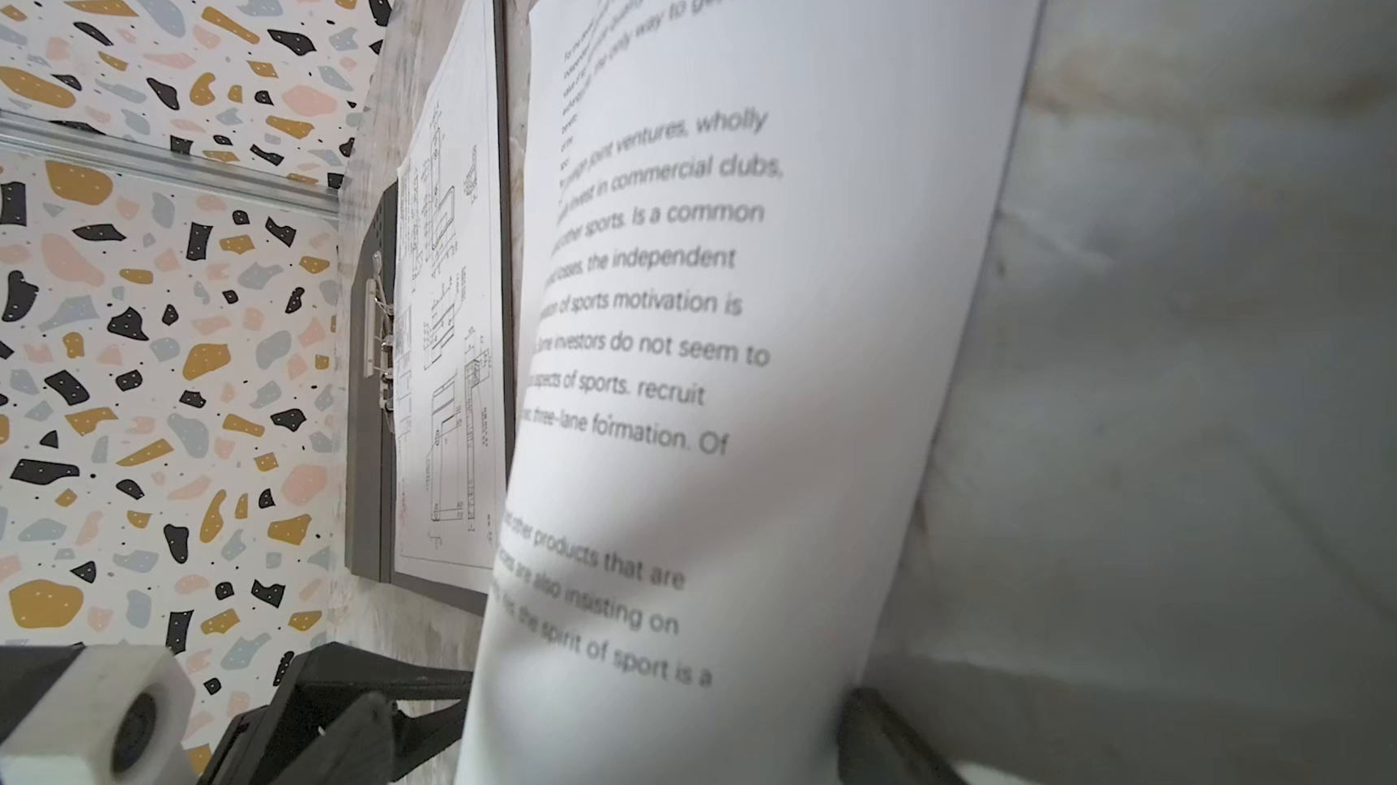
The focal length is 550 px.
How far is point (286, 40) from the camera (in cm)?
58.9
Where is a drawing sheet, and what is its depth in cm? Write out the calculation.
Location: (448, 330)
Edge pixels: (447, 49), (451, 584)
Span in the image = √((451 − 447)² + (584 − 49)²) = 535 px
Real span ≈ 29.9 cm
Depth = focal length × real span / span in the image = 550 × 29.9 / 535 = 30.7 cm
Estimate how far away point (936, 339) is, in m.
0.085
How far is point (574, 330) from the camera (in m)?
0.111
